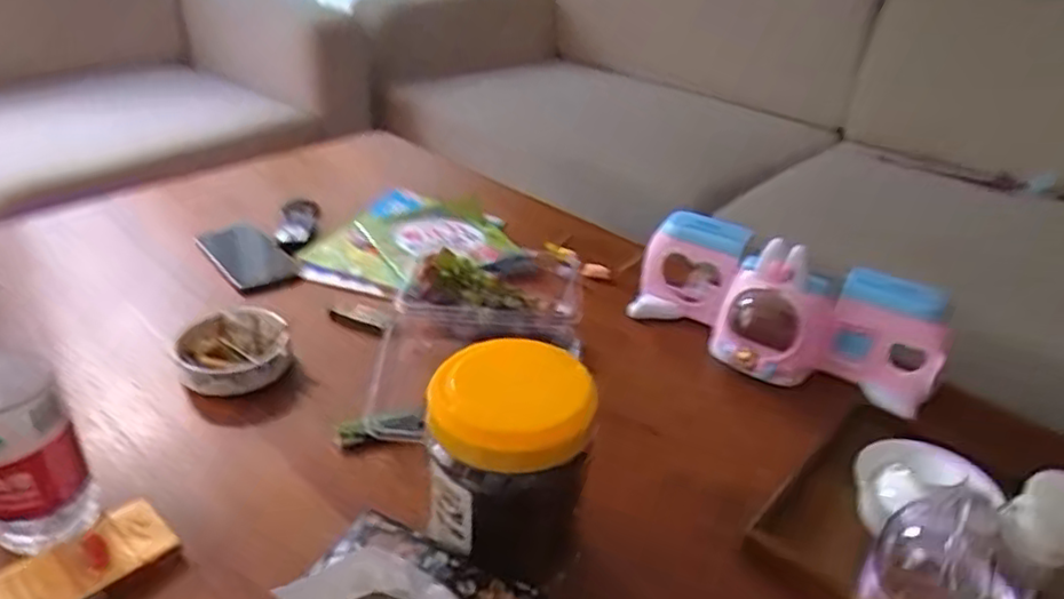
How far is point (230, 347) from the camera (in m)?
0.63
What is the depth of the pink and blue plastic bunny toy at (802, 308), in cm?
65.4
